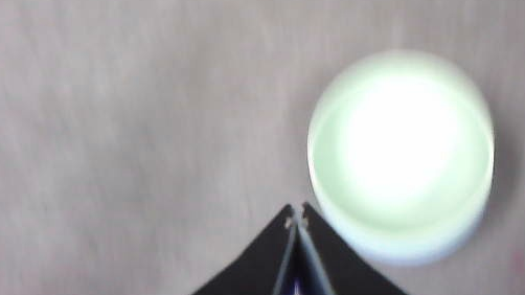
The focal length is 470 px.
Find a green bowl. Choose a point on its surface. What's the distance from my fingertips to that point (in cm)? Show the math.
Where the fingertips would meet: at (297, 215), depth ≈ 13.4 cm
Green bowl: at (402, 136), depth ≈ 42.6 cm
Ahead = object depth - fingertip depth = 42.6 - 13.4 = 29.2 cm
Right of the fingertips ≈ 9.4 cm
Down from the fingertips ≈ -1.5 cm
Total distance = sqrt(ahead^2 + right^2 + down^2) = sqrt(29.2^2 + 9.4^2 + (-1.5)^2) = 30.7 cm
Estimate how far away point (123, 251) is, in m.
0.445
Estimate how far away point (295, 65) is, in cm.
53.1
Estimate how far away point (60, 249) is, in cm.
45.8
